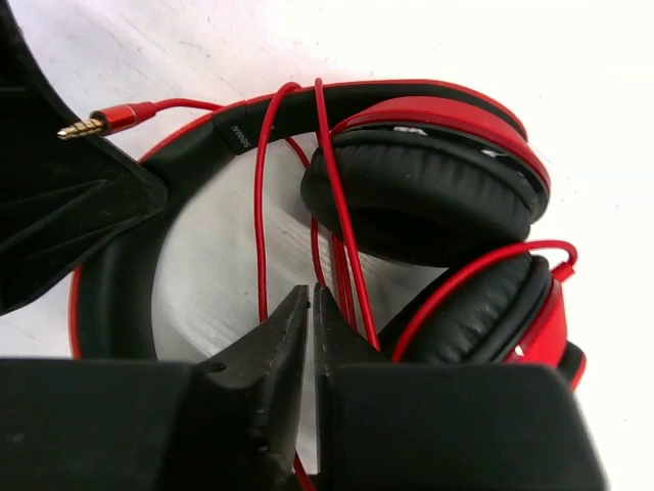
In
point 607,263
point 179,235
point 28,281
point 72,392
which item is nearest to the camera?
point 72,392

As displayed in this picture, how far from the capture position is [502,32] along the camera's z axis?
0.702 feet

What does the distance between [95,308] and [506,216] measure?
0.502 ft

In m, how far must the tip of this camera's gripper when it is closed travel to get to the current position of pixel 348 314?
0.050

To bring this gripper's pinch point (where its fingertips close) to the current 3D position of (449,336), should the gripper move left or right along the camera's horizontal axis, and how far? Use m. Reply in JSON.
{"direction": "right", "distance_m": 0.042}

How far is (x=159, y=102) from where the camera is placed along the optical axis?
0.602ft

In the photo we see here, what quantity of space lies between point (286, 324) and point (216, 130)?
96 millimetres

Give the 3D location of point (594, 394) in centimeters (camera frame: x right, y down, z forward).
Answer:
(14.2, 7.6, 21.0)

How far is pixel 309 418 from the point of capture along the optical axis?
48mm

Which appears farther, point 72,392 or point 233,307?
point 233,307

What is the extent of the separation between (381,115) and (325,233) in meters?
0.082

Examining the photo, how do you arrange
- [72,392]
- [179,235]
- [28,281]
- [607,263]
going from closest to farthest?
[72,392]
[28,281]
[179,235]
[607,263]

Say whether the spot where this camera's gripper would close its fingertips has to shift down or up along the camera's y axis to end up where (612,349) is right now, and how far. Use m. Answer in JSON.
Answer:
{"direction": "down", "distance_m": 0.036}

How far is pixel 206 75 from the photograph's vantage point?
0.648 feet

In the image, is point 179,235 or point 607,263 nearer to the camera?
point 179,235

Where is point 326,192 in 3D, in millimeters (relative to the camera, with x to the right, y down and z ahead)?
(0, -20, 139)

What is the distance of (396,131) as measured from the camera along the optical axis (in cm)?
12.4

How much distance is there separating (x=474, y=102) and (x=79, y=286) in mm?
161

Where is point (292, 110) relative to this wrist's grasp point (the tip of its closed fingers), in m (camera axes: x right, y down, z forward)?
(-0.007, -0.072, 0.008)

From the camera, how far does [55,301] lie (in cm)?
18.6

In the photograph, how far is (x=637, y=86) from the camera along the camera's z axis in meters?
0.220

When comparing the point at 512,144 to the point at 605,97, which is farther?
the point at 605,97

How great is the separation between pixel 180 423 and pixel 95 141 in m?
0.119

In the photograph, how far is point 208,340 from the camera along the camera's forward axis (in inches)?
7.57

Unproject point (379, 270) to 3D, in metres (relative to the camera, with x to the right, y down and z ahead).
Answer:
(0.026, 0.009, 0.201)

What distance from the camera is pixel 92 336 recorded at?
0.512 feet

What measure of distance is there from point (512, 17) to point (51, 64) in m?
0.238
